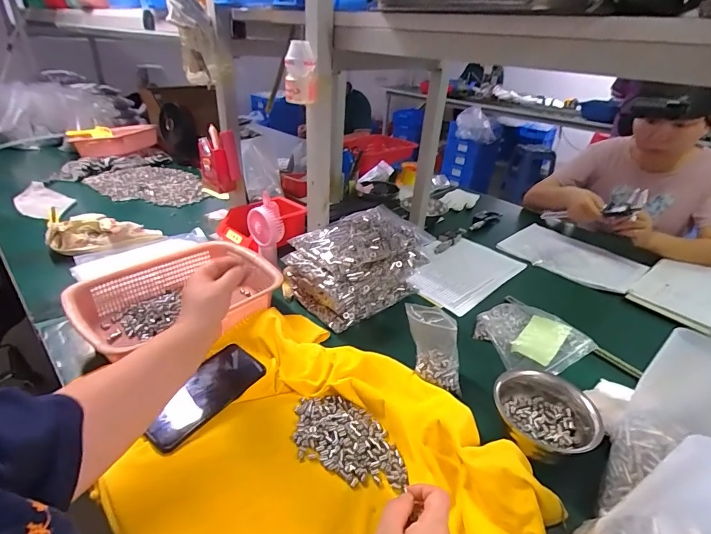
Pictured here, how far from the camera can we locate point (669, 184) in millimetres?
1085

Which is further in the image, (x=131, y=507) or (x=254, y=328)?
(x=254, y=328)

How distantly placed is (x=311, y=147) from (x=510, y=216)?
0.787 metres

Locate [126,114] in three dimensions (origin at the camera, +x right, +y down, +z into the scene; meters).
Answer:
(-1.024, -0.683, 1.761)

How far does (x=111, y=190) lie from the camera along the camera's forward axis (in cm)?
118.4

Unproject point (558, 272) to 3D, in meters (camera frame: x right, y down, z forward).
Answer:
(0.465, 0.014, 0.900)

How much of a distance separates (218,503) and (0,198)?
3.797 ft

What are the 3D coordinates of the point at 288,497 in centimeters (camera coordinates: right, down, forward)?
(-7.4, 25.2, 43.1)

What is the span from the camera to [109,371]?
1.355 ft

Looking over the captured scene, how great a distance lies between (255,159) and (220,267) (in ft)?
2.008

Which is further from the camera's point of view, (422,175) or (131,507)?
(422,175)

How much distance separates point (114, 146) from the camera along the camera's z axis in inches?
53.16

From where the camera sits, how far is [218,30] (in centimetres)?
75.7

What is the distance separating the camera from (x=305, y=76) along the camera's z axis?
0.576 meters

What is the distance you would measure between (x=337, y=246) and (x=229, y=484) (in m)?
0.374

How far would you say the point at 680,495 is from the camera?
33.0cm

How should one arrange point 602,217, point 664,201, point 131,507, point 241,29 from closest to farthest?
point 131,507
point 241,29
point 602,217
point 664,201

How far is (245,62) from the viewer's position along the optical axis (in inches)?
33.00

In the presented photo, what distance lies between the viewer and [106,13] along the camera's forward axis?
1.191 m

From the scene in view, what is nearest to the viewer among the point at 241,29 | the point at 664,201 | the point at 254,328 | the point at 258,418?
the point at 258,418

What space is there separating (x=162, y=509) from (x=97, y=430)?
0.105 meters

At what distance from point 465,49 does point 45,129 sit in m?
1.624

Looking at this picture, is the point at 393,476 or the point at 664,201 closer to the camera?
the point at 393,476
